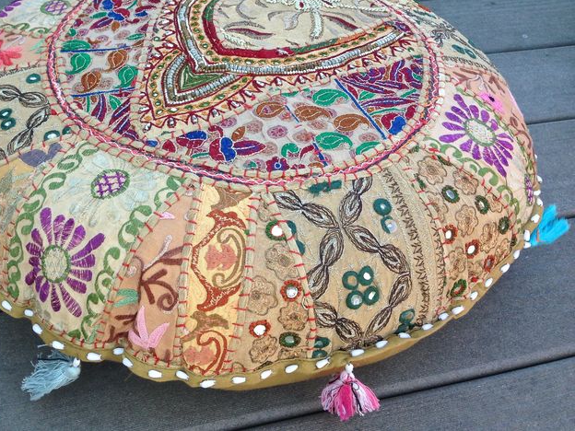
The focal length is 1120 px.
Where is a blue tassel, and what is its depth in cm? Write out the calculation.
Position in the image: (51, 375)
Edges: (23, 390), (77, 359)
Size in pixels = sqrt((77 - 23)**2 + (390 - 359)**2) = 62 px
True size ~ 5.2 cm
Depth = focal length * true size / size in pixels = 1120 * 5.2 / 62 = 93.9 cm
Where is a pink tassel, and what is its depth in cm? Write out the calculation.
Position in the image: (348, 396)
Edges: (323, 389), (379, 405)
Size in pixels = sqrt((379 - 323)**2 + (405 - 389)**2) = 58 px
True size ~ 4.9 cm
Depth = focal length * true size / size in pixels = 1120 * 4.9 / 58 = 94.6 cm
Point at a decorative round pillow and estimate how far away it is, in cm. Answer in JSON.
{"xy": [229, 172], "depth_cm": 91.8}
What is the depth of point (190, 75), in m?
0.999
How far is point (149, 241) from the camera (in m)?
0.888
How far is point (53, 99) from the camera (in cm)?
98.2
